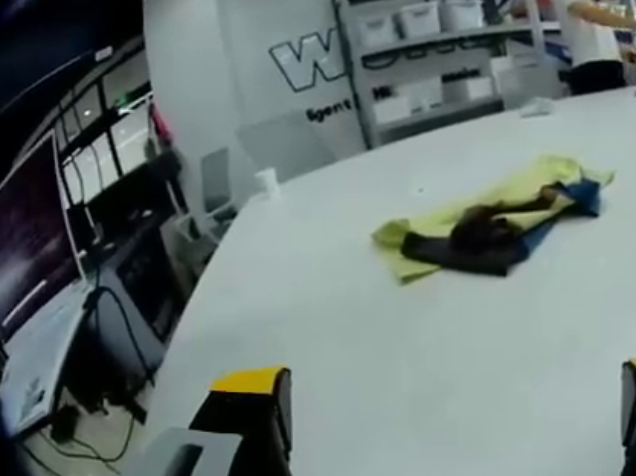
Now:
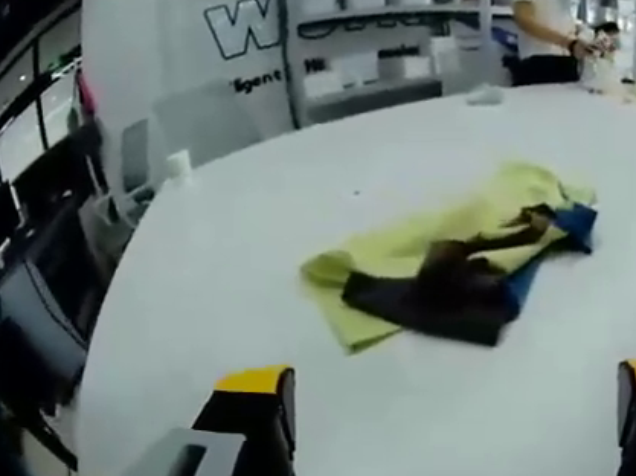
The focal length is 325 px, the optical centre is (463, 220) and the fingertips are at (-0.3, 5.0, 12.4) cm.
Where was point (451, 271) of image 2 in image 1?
[478, 227]
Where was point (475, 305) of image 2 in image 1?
[494, 250]
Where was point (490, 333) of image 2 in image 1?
[503, 267]
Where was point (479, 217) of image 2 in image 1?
[506, 191]
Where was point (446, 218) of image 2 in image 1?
[481, 196]
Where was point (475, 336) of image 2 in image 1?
[492, 270]
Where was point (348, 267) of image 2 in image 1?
[406, 230]
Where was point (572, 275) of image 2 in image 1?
[578, 234]
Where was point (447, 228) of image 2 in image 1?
[482, 202]
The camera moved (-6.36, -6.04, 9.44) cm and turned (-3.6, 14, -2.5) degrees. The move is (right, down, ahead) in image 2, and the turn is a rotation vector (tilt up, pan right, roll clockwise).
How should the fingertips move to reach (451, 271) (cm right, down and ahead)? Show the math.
Same point in image 1: (478, 227)
Lens distortion: small
With the camera's turn undone = (478, 227) rotated by (3.6, -14, 2.5) degrees = (398, 205)
Parallax in y = 205 - 271 = -66 px
Pixels from centre = 205 - 220 = -15 px
Depth = (focal length × move down - pixels from centre × move ahead) / parallax = (325 × (-6.04) - (-15) × 9.44) / (-66) = (-1963 - (-141.6)) / (-66) = -1821.4 / (-66) = 27.6 cm
Right of the camera = (x - centre x) × depth / focal length = (451 - 463) × 27.6 / 325 = -1.0 cm
Down from the camera = (y - centre y) × depth / focal length = (271 - 220) × 27.6 / 325 = 4.3 cm
From the fingertips = (right, down, depth) - fingertips = (-1.0, 4.3, 27.6) - (-0.3, 5.0, 12.4) = (-0.7, -0.7, 15.2) cm
Would the fingertips close on that exact spot? no
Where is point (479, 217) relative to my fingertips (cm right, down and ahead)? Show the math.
Same point in image 1: (506, 191)
Lens distortion: small
With the camera's turn undone = (506, 191) rotated by (3.6, -14, 2.5) degrees = (428, 170)
Parallax in x = 428 - 479 = -51 px
Pixels from centre = 428 - 463 = -35 px
Depth = (focal length × move right - pixels from centre × move ahead) / parallax = (325 × (-6.36) - (-35) × 9.44) / (-51) = (-2067 - (-330.4)) / (-51) = -1736.6 / (-51) = 34.1 cm
Right of the camera = (x - centre x) × depth / focal length = (479 - 463) × 34.1 / 325 = 1.7 cm
Down from the camera = (y - centre y) × depth / focal length = (217 - 220) × 34.1 / 325 = -0.3 cm
From the fingertips = (right, down, depth) - fingertips = (1.7, -0.3, 34.1) - (-0.3, 5.0, 12.4) = (2.0, -5.3, 21.7) cm
Would the fingertips close on that exact spot? no
